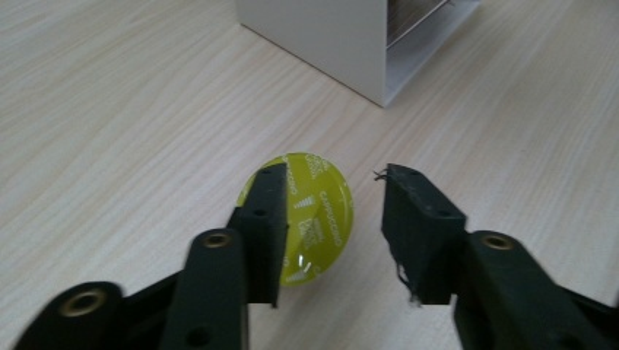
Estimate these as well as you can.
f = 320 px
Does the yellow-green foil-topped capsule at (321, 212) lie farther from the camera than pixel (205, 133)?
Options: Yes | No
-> No
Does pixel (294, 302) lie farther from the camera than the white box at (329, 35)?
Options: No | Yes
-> No
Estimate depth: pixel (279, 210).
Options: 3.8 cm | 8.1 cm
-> 8.1 cm
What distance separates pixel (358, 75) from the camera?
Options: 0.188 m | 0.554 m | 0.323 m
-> 0.188 m
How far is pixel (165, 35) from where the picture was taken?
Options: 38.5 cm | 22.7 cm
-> 22.7 cm
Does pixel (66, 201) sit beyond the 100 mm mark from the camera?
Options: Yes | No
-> Yes
